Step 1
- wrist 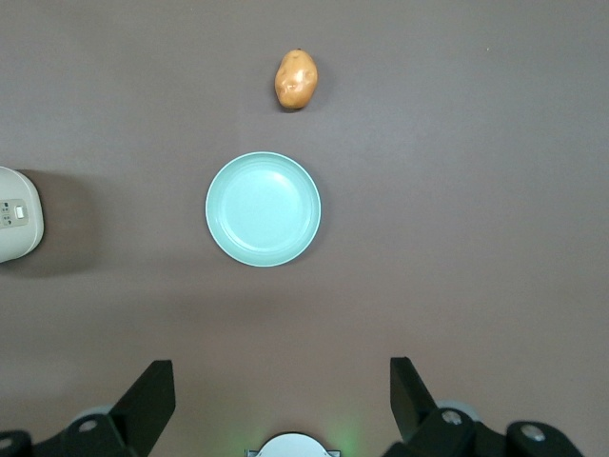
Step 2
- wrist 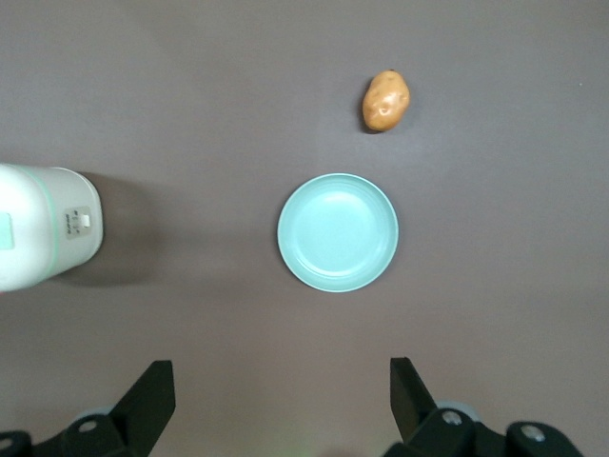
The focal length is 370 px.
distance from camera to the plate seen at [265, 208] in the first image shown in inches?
25.4 in
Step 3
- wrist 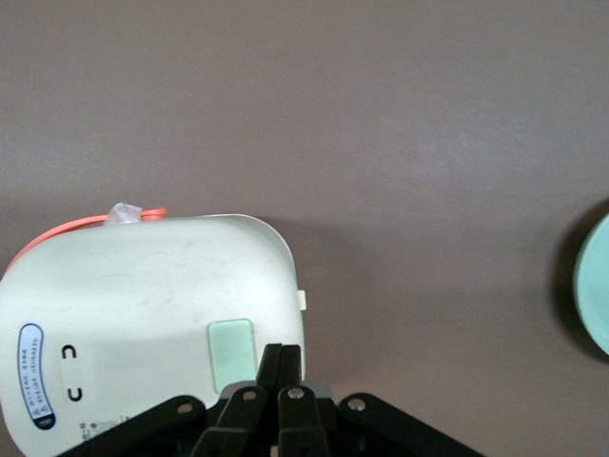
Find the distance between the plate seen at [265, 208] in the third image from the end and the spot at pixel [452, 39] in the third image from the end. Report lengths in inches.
17.1 in
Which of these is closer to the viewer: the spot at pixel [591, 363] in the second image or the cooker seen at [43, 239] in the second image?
The cooker seen at [43, 239] in the second image
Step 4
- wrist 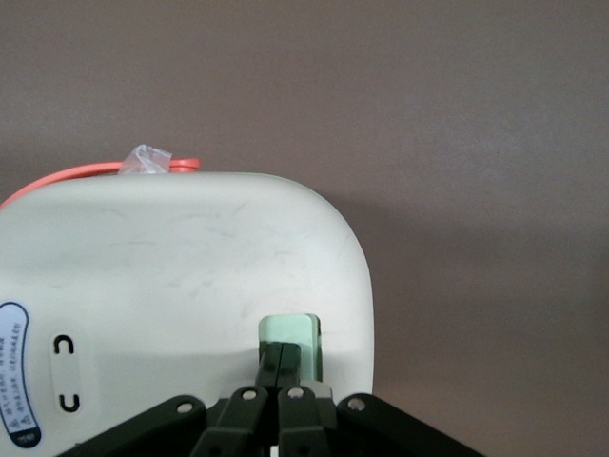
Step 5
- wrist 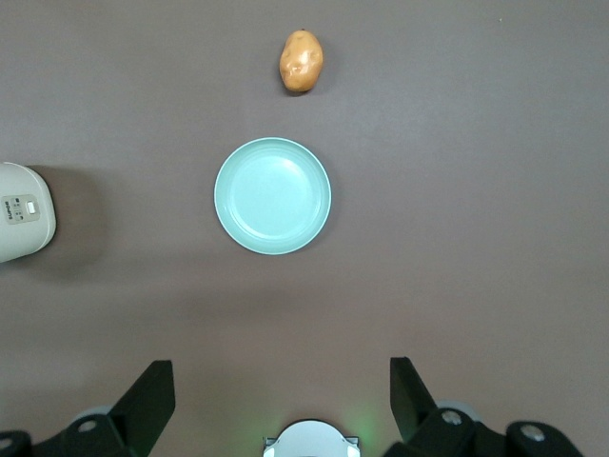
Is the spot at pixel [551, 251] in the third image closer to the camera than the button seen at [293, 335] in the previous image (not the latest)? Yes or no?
No
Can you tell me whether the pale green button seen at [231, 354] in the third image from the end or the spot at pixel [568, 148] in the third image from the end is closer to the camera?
The pale green button seen at [231, 354] in the third image from the end
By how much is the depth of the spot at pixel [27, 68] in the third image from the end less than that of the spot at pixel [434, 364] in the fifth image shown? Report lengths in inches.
12.5 in
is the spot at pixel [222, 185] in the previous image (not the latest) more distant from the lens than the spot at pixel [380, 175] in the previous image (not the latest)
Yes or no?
No
